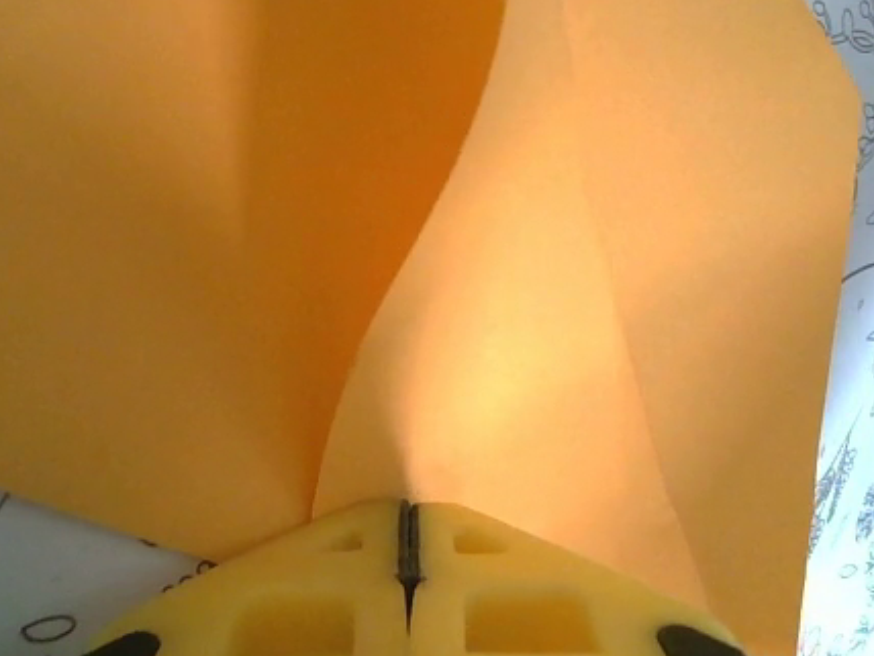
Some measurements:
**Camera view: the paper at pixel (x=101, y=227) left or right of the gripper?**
left

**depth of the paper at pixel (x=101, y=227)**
2.6 inches

